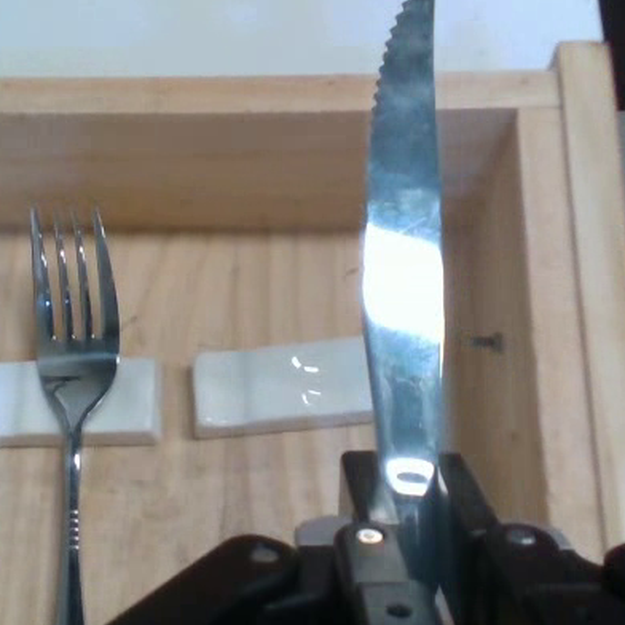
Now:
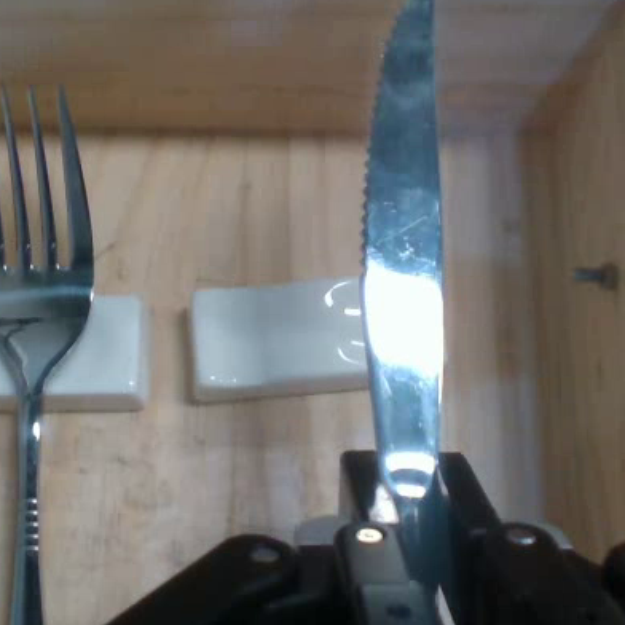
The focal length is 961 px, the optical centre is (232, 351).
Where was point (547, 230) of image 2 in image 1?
[467, 304]
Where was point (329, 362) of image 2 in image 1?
[297, 407]
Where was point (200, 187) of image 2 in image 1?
[201, 272]
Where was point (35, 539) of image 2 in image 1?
[76, 541]
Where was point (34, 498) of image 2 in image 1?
[75, 510]
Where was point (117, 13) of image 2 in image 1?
[135, 153]
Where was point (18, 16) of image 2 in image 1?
[64, 156]
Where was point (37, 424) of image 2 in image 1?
[78, 456]
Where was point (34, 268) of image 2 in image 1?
[75, 338]
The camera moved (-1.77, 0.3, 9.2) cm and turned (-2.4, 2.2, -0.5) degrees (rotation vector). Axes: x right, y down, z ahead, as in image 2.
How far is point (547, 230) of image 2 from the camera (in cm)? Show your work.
Match in image 1: (467, 304)
Lens distortion: small
Corrected for the turn = (467, 304) rotated by (2.4, -2.2, 0.5) degrees = (429, 266)
Shift in x = 429 - 547 = -118 px
Pixels from centre = 429 - 232 = 197 px
Depth = (focal length × move right - pixels from centre × move ahead) / shift = (961 × (-1.77) - 197 × 9.2) / (-118) = (-1700.97 - 1812.4) / (-118) = -3513.37 / (-118) = 29.8 cm
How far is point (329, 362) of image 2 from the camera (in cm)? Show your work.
Match in image 1: (297, 407)
Lens distortion: small
Corrected for the turn = (297, 407) rotated by (2.4, -2.2, 0.5) degrees = (260, 367)
Shift in x = 260 - 329 = -69 px
Pixels from centre = 260 - 232 = 28 px
Depth = (focal length × move right - pixels from centre × move ahead) / shift = (961 × (-1.77) - 28 × 9.2) / (-69) = (-1700.97 - 257.6) / (-69) = -1958.57 / (-69) = 28.4 cm
